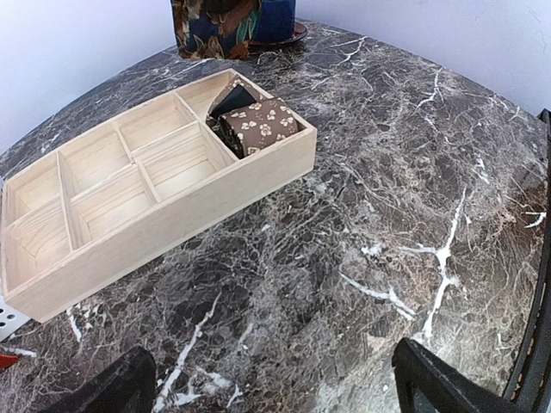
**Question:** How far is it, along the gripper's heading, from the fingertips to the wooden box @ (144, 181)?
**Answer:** approx. 176 millimeters

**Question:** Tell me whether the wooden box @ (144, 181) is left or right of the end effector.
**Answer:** left

